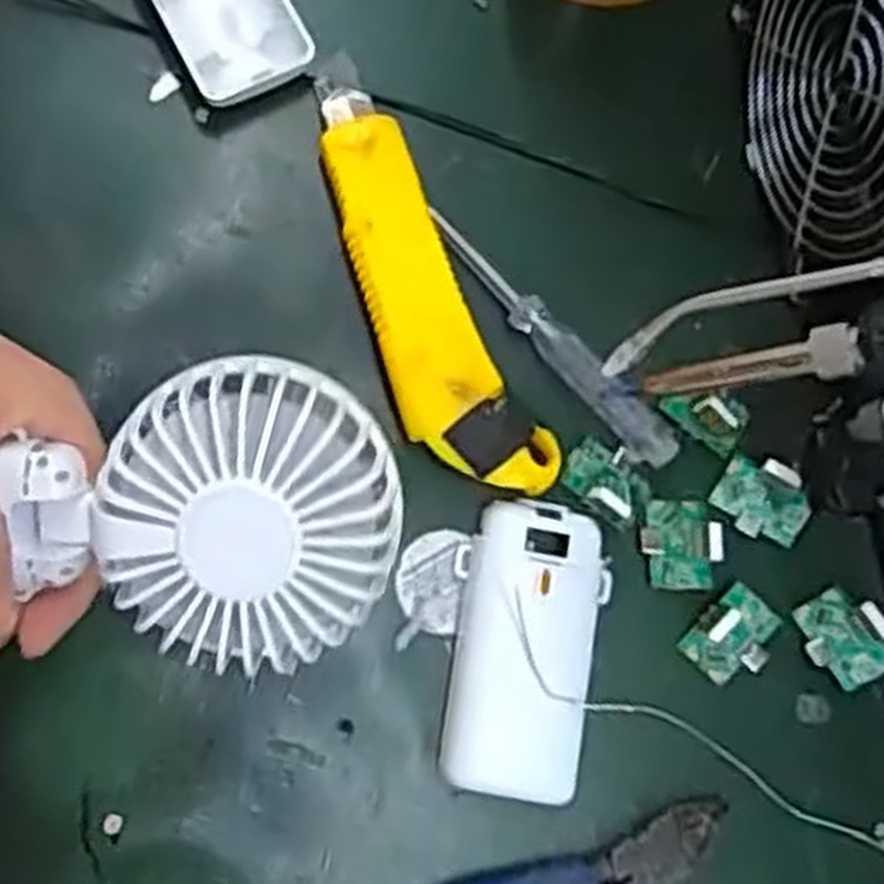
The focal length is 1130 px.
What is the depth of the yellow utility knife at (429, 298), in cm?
39.2
